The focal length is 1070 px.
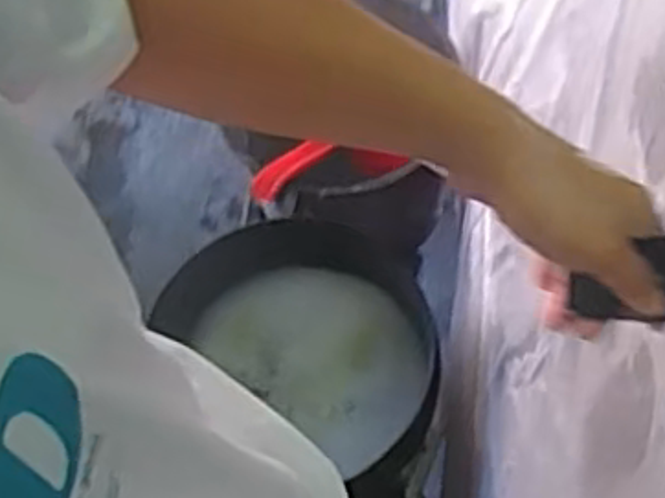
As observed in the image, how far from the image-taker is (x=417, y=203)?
1252mm

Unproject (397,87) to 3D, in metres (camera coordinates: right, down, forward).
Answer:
(0.030, -0.074, 0.488)

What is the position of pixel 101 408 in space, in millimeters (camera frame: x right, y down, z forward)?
(-67, 47, 329)

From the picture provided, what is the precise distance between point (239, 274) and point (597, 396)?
0.48 metres

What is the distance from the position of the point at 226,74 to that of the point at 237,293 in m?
0.74

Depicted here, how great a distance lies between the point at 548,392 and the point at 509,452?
74mm

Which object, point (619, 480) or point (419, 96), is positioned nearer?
point (419, 96)

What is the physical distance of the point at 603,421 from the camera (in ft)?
2.80

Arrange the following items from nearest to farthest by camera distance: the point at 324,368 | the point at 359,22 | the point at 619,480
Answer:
the point at 359,22, the point at 619,480, the point at 324,368

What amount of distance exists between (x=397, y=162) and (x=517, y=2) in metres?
0.23

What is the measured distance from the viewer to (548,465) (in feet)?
3.06

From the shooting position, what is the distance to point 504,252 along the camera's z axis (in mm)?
1086

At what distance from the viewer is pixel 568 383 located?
3.110 feet

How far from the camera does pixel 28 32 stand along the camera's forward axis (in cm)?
37.6

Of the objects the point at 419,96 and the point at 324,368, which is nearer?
the point at 419,96

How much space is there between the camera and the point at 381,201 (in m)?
1.26

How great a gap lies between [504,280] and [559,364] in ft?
0.44

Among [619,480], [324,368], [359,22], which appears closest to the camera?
[359,22]

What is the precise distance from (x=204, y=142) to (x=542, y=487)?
152.3cm

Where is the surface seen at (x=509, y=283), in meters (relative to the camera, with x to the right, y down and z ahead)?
(0.180, 0.036, 1.070)

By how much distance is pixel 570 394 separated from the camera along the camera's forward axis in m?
0.94

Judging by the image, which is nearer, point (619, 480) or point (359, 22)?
point (359, 22)

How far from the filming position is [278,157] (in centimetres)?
121.3
